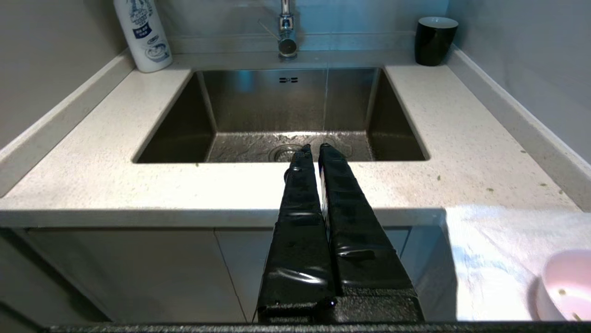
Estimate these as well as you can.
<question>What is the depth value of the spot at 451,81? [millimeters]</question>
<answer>689 millimeters.</answer>
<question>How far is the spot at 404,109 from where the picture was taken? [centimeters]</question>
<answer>61.8 centimeters.</answer>
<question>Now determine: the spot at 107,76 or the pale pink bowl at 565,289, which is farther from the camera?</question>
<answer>The spot at 107,76.</answer>
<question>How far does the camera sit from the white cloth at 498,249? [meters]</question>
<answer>0.330 meters.</answer>
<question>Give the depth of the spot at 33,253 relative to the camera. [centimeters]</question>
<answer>57.8 centimeters.</answer>
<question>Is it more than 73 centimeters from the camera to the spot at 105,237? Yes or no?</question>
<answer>No.</answer>
